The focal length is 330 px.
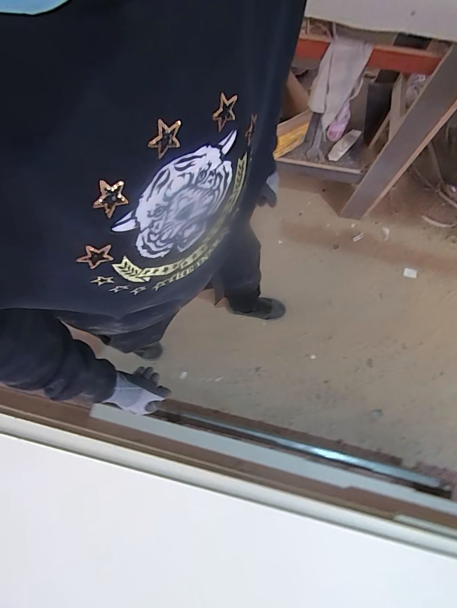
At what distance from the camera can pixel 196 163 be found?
0.898ft

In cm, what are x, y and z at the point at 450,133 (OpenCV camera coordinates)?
(108.4, -83.4, 159.9)

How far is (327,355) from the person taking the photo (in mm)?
1476

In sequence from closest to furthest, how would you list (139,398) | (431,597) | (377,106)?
1. (139,398)
2. (431,597)
3. (377,106)

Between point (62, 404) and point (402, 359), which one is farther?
point (402, 359)

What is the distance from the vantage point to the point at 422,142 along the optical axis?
3.406ft

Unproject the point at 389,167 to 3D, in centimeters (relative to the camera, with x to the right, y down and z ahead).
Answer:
(59.0, -50.3, 120.6)

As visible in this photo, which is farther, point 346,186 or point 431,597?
point 346,186

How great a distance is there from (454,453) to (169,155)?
1.670 metres

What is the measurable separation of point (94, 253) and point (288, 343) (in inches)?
51.14

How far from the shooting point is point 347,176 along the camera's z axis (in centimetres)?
132.2

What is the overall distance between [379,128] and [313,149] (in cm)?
46.6

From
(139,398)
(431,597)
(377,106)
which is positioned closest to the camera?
(139,398)

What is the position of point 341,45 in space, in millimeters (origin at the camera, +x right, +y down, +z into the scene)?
(290, -666, 842)

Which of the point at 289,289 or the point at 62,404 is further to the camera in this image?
the point at 289,289

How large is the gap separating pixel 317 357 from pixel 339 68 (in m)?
1.056

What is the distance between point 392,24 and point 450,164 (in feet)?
3.717

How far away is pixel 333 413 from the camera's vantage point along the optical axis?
1.405 metres

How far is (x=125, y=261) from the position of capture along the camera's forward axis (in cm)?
29.1

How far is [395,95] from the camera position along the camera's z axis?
49.95 inches

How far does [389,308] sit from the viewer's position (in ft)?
4.966

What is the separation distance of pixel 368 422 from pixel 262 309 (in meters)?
0.659

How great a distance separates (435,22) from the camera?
2.405 ft
